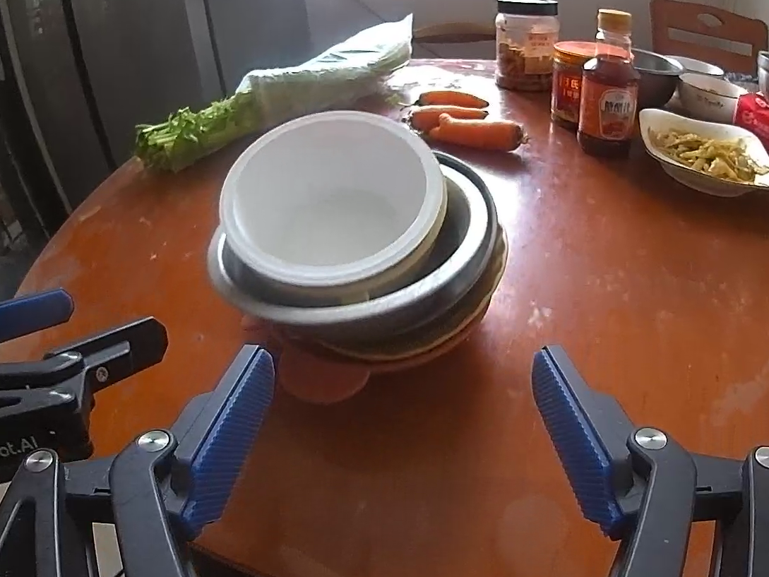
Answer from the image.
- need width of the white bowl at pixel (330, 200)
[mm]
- That'd be about 107 millimetres.
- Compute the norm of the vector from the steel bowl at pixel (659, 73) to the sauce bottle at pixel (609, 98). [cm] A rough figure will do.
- 20 centimetres
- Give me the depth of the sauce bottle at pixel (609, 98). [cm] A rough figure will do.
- Roughly 38 centimetres.
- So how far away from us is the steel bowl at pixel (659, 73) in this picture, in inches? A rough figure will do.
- It's roughly 19 inches from the lens.
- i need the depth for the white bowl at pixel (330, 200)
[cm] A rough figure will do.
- Somewhere near 25 centimetres.
